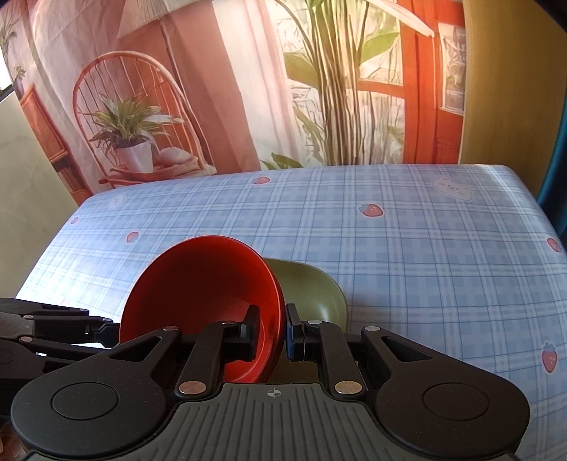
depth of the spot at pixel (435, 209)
29 cm.
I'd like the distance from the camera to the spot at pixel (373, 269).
26 cm.
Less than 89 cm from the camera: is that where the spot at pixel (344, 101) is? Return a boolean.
True
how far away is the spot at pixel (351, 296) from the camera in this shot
24 cm.
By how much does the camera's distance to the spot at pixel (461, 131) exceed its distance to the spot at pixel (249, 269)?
18 cm.
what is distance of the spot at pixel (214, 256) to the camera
17 cm.
